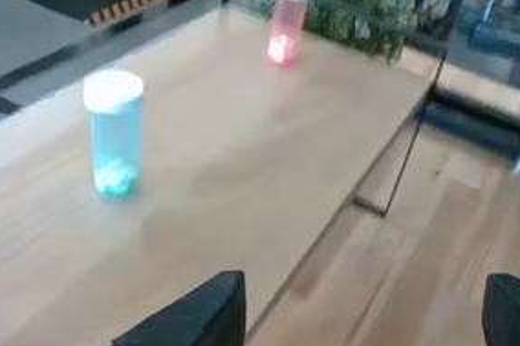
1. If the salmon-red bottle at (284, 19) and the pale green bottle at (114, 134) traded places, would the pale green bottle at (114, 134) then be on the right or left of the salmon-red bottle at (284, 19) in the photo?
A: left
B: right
B
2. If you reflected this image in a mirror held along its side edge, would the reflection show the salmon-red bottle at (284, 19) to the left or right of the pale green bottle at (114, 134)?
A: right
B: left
B
